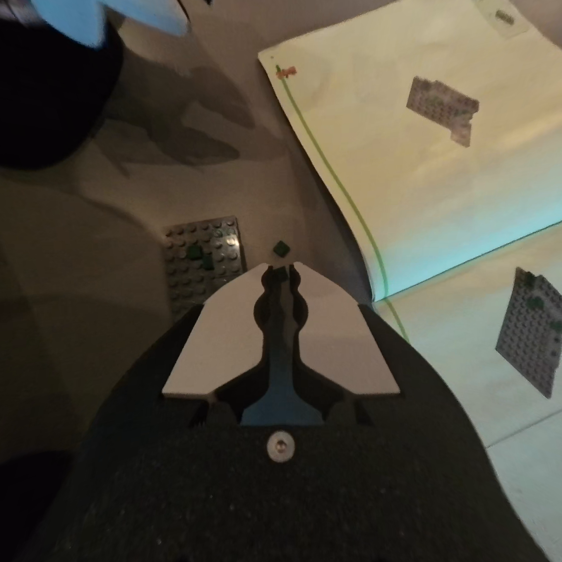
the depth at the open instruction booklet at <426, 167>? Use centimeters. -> I'd estimate 13.9 centimeters.
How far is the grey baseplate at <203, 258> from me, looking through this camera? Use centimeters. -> The grey baseplate at <203, 258> sits about 14.8 centimeters away.
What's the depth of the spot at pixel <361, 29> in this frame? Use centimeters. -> The camera is 16.7 centimeters from the spot at pixel <361, 29>.
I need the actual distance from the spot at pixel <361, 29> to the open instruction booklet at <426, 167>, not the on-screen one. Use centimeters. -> About 11.8 centimeters, straight-line.
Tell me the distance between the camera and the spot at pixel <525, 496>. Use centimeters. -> Estimated at 13.4 centimeters.
